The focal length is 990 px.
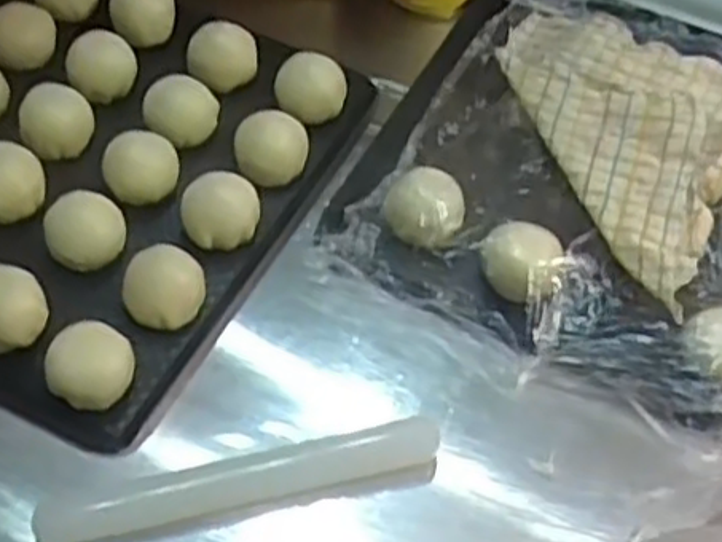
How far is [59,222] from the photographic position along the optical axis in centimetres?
62.5

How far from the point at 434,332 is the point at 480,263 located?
2.06 inches

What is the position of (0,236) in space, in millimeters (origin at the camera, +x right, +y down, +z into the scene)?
(-243, -23, 660)

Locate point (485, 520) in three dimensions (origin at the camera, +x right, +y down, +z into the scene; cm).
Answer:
(6.9, 14.0, 55.9)

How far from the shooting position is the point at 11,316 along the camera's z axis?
58.6cm

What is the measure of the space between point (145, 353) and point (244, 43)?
27.8cm

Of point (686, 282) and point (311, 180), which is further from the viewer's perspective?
point (311, 180)

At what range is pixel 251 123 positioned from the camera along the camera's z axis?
692 millimetres

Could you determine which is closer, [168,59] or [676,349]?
[676,349]

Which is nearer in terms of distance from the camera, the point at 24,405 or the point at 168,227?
the point at 24,405

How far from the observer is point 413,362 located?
63.3 centimetres

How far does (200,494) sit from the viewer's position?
54.3 cm

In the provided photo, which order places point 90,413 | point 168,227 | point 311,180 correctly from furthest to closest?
point 311,180 → point 168,227 → point 90,413

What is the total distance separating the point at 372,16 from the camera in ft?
2.891

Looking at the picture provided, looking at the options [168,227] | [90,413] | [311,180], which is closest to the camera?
[90,413]

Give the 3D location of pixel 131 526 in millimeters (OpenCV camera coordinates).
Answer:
(-125, 139, 534)

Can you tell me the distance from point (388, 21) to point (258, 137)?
0.252 meters

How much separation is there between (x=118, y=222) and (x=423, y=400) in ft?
0.751

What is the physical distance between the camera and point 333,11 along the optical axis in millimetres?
889

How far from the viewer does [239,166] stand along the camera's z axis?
0.701 meters

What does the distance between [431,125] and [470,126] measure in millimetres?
35

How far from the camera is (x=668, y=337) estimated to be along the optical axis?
23.68 inches

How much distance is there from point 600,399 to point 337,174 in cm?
25.5
